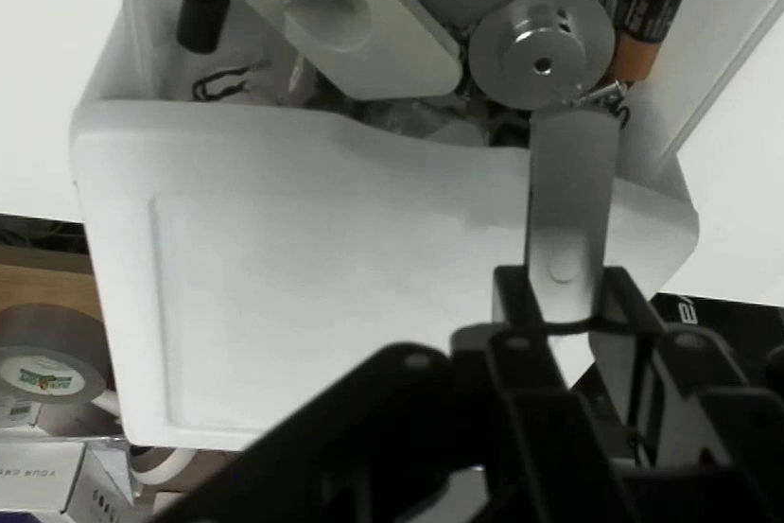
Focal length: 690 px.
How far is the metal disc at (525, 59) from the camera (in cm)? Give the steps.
True size ≈ 4.2 cm
Endpoints: (478, 88), (605, 12)
Apparent size = sqrt((605 - 478)^2 + (88 - 12)^2) = 148 px
Depth = focal length * true size / apparent size = 690 * 4.2 / 148 = 19.6 cm
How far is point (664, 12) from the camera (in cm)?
19.1
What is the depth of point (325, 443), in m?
0.10
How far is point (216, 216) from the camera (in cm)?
19.3
